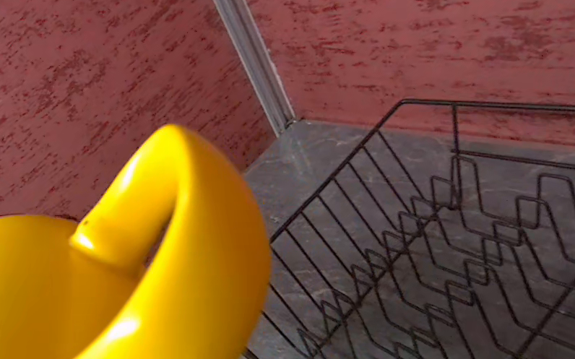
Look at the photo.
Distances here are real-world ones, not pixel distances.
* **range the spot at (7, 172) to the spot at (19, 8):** 21.8 cm
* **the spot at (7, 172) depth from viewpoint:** 65.9 cm
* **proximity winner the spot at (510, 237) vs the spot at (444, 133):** the spot at (510, 237)
